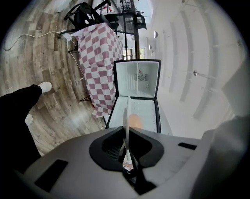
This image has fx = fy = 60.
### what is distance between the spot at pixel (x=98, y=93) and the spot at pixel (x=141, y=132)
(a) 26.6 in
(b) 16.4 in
(a)

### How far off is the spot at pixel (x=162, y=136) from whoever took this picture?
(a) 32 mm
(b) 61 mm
(b)

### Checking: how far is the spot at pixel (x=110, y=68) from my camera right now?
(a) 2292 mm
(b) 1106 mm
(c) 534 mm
(c)

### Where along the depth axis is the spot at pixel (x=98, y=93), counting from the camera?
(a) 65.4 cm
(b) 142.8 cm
(a)

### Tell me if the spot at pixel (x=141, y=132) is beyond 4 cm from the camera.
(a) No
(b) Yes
(b)

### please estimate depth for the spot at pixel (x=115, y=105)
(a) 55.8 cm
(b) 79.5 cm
(a)

